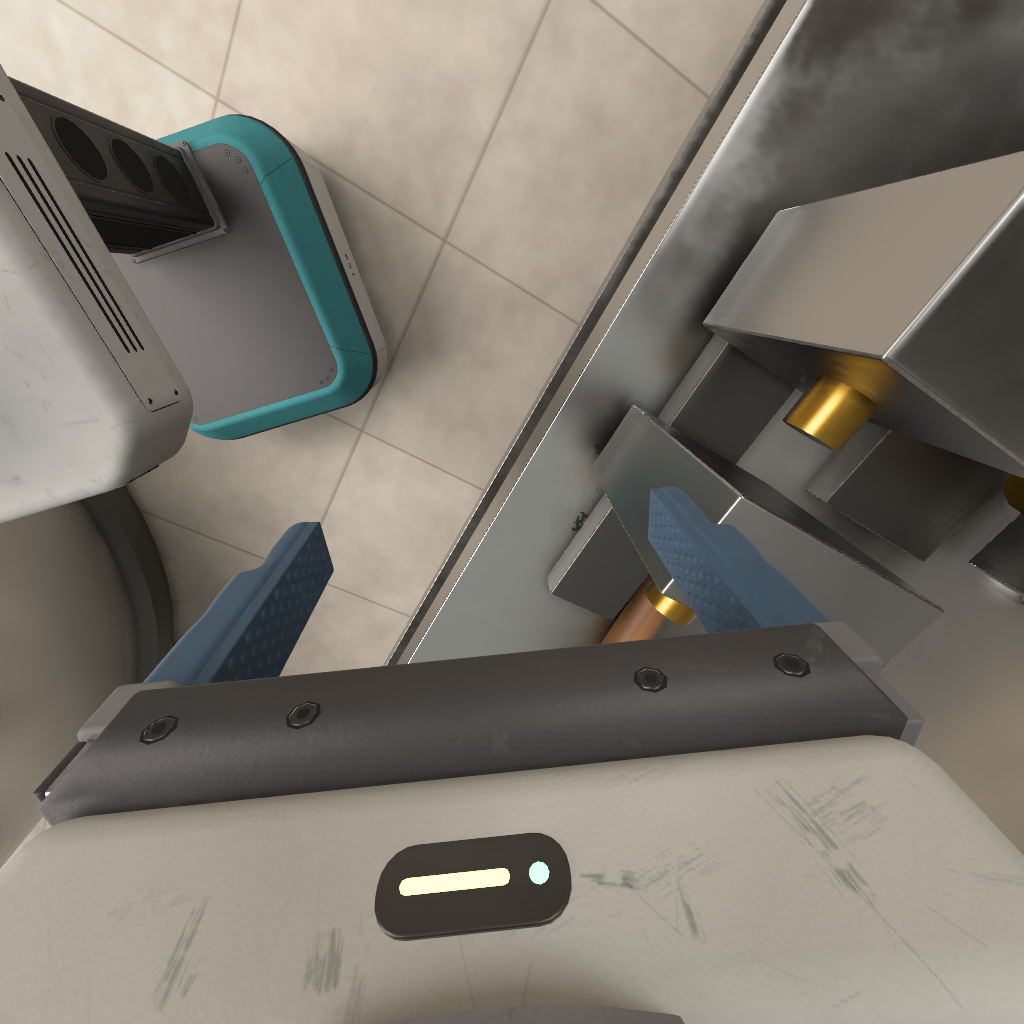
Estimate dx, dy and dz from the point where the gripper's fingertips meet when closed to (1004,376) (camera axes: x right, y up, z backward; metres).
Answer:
(0.205, 0.060, -0.025)

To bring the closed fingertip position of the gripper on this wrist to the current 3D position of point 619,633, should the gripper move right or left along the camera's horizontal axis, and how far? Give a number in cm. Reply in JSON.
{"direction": "right", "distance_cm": 11.2}

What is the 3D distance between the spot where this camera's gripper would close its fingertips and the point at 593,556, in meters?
0.270

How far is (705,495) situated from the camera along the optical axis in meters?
0.230

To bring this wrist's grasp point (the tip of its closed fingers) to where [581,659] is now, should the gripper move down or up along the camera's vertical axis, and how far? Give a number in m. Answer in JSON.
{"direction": "down", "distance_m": 0.017}

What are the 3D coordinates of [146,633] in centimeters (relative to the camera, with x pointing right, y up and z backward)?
(-107.4, -35.7, -139.0)

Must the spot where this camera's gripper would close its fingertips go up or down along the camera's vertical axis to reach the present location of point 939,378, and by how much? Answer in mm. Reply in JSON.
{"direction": "up", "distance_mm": 59}

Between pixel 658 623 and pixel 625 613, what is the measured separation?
0.032 metres

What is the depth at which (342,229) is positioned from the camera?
0.998 meters

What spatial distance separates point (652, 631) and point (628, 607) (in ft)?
0.100

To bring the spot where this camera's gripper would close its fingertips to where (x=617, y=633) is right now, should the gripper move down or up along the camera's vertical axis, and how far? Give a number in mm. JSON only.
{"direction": "down", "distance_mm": 112}

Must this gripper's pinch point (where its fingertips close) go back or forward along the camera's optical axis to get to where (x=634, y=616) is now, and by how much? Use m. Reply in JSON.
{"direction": "forward", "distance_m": 0.285}

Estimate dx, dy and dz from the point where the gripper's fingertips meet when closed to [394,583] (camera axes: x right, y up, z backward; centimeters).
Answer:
(-35.4, -21.4, -129.6)

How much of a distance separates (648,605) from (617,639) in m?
0.050

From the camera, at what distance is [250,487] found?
1.301 metres

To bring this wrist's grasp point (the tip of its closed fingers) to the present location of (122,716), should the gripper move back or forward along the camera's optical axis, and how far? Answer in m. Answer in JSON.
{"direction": "back", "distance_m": 0.093}

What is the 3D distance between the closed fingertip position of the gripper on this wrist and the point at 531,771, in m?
0.109

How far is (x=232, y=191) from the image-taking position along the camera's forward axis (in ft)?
2.585

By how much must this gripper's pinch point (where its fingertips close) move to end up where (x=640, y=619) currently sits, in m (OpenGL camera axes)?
(0.129, -0.095, -0.281)

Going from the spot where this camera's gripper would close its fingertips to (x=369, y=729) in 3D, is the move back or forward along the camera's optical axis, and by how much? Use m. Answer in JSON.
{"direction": "back", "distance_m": 0.099}
